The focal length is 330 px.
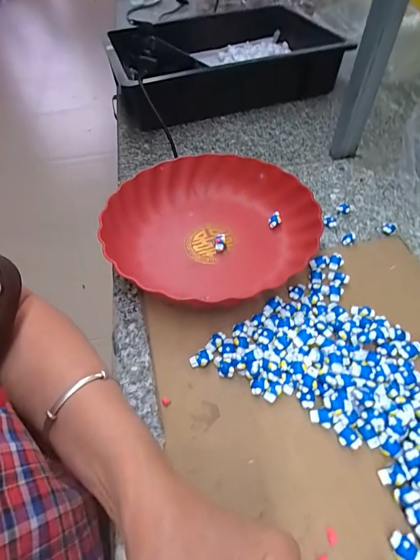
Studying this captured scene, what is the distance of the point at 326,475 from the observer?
10.18 inches

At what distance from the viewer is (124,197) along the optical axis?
0.41 metres

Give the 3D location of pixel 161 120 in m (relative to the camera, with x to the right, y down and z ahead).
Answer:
(-0.096, -0.312, 0.655)

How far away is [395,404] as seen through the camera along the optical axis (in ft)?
0.92

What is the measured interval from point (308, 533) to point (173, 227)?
13.73 inches

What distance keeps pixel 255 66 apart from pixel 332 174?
280 mm

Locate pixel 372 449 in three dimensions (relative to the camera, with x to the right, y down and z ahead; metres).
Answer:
(0.130, 0.135, 0.267)

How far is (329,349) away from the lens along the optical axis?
0.31 metres

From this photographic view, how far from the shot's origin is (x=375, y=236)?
42.3cm

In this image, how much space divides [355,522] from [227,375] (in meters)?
0.14

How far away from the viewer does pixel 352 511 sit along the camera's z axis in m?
0.24

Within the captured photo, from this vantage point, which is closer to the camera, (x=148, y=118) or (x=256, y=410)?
(x=256, y=410)

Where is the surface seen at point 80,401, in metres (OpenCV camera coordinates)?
(-0.090, 0.084, 0.231)

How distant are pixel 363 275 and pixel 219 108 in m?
0.47

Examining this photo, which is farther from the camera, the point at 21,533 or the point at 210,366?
the point at 210,366

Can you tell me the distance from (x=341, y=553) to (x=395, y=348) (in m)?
0.17

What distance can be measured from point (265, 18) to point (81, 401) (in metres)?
1.09

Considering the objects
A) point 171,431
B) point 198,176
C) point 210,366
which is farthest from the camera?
point 198,176

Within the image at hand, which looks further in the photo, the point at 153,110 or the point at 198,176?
the point at 153,110

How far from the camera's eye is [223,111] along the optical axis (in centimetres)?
67.1

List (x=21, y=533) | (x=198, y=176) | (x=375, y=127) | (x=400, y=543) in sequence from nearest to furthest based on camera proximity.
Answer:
(x=21, y=533) → (x=400, y=543) → (x=198, y=176) → (x=375, y=127)

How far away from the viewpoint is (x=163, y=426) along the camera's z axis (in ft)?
0.94

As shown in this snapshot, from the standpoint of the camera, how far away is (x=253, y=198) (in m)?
0.46
